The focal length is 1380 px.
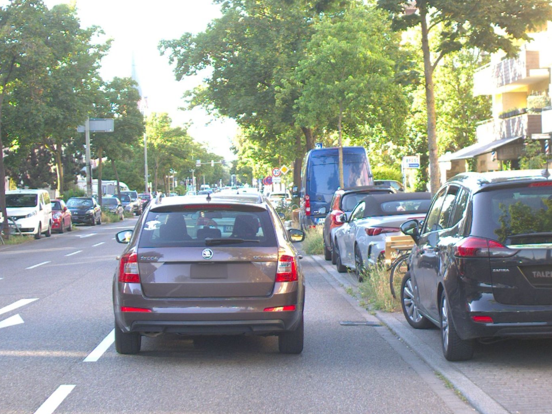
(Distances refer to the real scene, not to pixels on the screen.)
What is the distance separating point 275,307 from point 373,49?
22.3 m

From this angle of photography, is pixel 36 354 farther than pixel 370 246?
No

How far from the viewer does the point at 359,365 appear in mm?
11962

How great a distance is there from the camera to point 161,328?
11394 mm

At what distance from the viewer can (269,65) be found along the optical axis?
48.5m

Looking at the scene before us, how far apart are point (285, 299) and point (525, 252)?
2001 mm

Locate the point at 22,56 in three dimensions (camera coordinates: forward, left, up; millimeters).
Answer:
(45059, 8315, 4916)

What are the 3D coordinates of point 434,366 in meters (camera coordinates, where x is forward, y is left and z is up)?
(12.05, -1.38, -1.39)

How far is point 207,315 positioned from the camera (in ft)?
37.4

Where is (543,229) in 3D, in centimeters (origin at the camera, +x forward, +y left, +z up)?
(1127, -218, -18)

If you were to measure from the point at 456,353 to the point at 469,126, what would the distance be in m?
64.1

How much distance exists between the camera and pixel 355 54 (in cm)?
3371

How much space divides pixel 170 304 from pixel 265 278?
0.82 m

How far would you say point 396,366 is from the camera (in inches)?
471

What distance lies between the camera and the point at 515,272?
11114 mm

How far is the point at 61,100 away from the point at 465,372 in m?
39.4

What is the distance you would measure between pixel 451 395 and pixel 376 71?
24.8m

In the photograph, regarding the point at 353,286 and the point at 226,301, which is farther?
the point at 353,286

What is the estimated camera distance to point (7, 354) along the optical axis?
12639 millimetres

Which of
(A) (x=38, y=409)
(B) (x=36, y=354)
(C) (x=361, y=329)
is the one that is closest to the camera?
(A) (x=38, y=409)

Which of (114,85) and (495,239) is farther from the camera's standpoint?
(114,85)

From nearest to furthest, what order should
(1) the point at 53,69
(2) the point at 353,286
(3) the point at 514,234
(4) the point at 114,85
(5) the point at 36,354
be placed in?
(3) the point at 514,234 < (5) the point at 36,354 < (2) the point at 353,286 < (1) the point at 53,69 < (4) the point at 114,85

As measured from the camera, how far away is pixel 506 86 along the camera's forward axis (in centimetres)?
6727
